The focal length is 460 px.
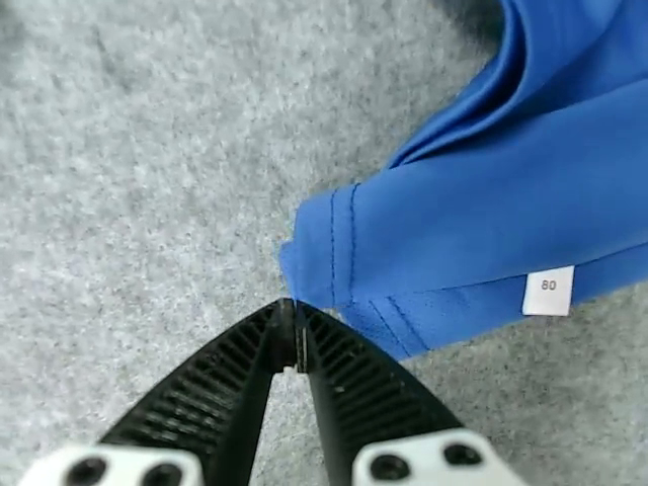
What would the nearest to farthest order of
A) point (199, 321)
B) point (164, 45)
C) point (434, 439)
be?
point (434, 439) → point (164, 45) → point (199, 321)

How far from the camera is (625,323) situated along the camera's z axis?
155mm

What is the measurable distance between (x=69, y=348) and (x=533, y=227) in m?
0.15

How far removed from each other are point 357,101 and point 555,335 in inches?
4.03

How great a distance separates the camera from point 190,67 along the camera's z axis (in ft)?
0.43

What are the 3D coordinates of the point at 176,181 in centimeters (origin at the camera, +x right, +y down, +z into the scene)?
(-4.1, -1.7, 14.0)

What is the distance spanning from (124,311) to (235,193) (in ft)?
0.18

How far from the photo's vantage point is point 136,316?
153 millimetres

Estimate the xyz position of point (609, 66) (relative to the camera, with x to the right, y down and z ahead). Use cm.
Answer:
(8.1, -4.7, 12.5)

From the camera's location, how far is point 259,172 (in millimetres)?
139

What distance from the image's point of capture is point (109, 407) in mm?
162

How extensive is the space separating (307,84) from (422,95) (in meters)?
0.03

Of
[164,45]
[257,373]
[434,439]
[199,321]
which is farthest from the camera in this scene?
[199,321]

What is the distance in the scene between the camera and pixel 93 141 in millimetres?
136

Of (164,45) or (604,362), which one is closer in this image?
(164,45)

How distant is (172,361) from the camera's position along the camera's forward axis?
15.8 cm

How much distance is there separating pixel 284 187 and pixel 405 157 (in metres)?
0.04

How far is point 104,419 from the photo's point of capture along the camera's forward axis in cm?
16.3

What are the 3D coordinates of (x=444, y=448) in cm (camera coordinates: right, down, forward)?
(2.2, 3.4, 7.6)

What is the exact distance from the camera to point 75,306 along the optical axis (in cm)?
15.2

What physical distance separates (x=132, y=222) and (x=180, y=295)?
1.10 inches

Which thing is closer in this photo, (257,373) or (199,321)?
(257,373)

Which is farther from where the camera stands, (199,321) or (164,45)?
(199,321)
